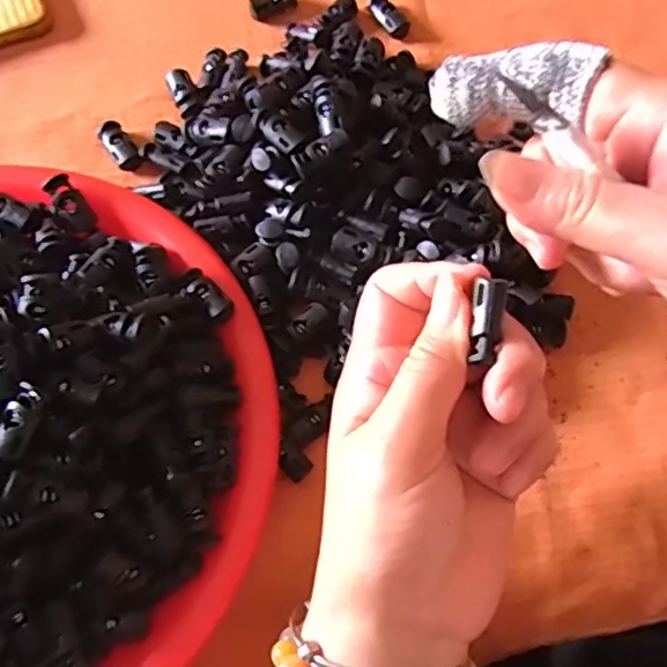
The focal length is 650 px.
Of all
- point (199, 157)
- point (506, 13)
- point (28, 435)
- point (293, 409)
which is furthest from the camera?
point (506, 13)

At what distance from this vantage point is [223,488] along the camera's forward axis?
10.22 inches

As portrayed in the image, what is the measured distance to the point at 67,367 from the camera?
24.6 cm

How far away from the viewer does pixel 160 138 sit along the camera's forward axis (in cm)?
34.5

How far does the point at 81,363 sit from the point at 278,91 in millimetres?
163

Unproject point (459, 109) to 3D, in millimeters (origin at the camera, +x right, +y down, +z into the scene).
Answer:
(42, -74, 218)

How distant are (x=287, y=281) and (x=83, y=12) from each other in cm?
22.1

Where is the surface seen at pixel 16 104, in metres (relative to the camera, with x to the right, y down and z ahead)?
(-0.171, -0.124, 0.364)

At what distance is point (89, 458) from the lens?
23.7 cm

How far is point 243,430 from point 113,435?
0.05 m

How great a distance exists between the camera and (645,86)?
0.19 m

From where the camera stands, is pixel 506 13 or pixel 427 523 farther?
pixel 506 13

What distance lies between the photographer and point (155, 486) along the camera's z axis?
244mm

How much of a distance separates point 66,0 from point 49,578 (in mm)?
325

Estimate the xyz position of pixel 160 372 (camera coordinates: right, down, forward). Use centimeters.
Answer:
(-7.0, 1.6, 26.4)

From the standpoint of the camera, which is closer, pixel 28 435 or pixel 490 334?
pixel 490 334

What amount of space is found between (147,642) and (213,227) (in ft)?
0.59

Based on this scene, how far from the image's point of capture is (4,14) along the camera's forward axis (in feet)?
1.24

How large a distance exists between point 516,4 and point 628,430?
249 millimetres

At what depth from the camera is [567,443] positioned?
11.36 inches

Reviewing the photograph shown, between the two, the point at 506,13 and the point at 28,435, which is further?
the point at 506,13

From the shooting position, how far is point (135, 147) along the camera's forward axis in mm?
342

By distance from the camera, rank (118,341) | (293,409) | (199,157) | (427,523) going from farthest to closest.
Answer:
1. (199,157)
2. (293,409)
3. (118,341)
4. (427,523)
